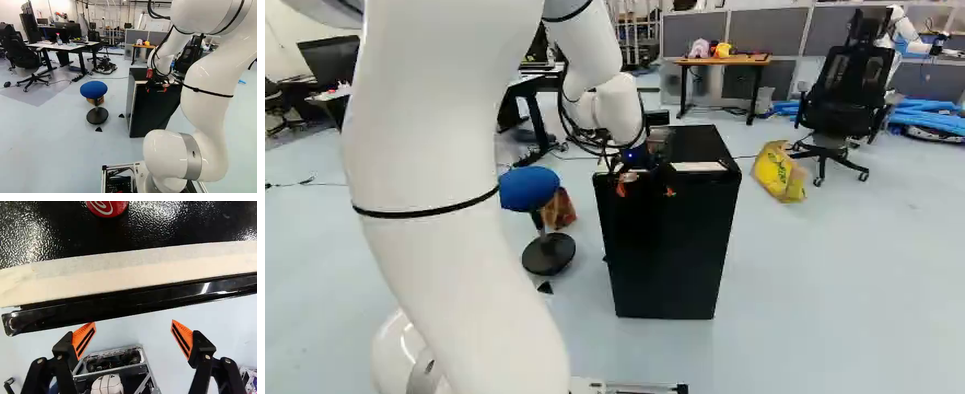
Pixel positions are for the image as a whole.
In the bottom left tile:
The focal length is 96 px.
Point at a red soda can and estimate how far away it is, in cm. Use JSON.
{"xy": [106, 207], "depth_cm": 11.0}
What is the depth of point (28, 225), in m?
0.118
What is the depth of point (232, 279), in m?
0.146
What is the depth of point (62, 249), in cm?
12.5
